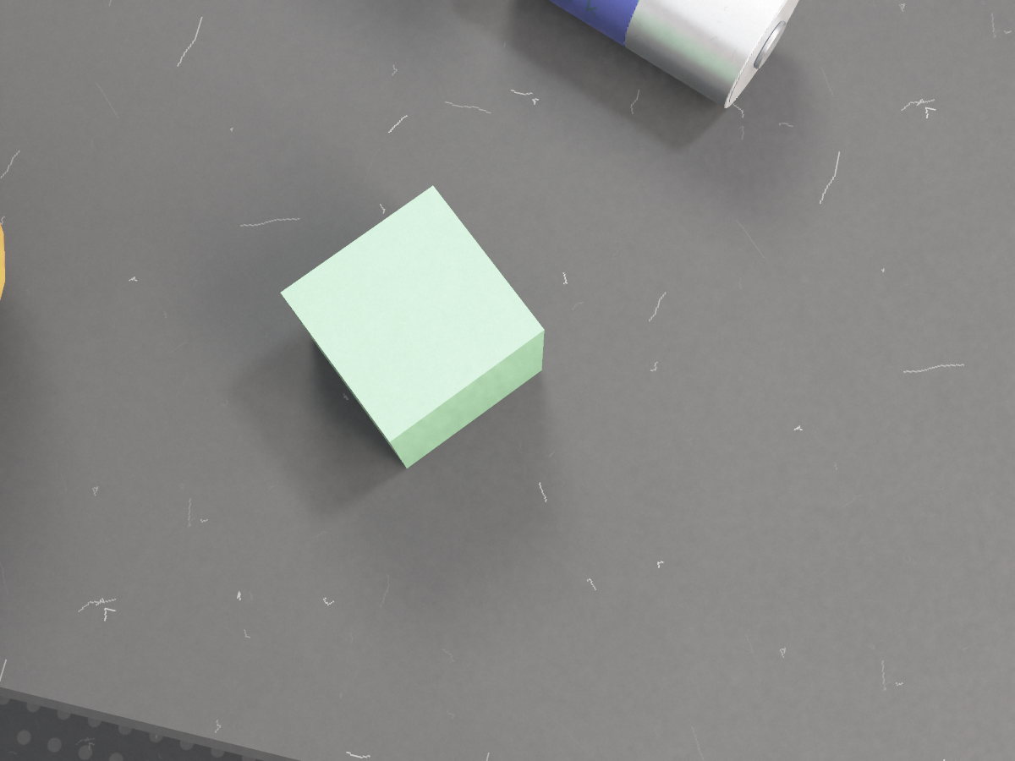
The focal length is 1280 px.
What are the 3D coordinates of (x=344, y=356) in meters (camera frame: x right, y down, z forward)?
(-0.031, -0.005, 0.247)

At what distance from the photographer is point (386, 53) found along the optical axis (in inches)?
11.81

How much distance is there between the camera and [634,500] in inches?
10.94

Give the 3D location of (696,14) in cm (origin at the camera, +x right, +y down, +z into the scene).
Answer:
(4.0, -7.7, 26.9)

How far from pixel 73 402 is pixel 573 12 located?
141 mm

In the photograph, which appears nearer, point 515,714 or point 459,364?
point 459,364

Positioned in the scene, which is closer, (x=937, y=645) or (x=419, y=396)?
(x=419, y=396)

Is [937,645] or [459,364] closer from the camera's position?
[459,364]

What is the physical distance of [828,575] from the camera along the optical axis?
10.79 inches

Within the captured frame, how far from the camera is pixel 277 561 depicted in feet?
0.906

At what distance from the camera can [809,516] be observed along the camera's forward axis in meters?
0.277

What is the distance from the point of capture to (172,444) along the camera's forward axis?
28.2 centimetres

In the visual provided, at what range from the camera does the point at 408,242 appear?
0.826 ft

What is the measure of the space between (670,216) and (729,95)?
0.098 ft

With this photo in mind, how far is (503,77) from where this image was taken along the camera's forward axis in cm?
29.8

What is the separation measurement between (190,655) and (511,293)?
0.104m
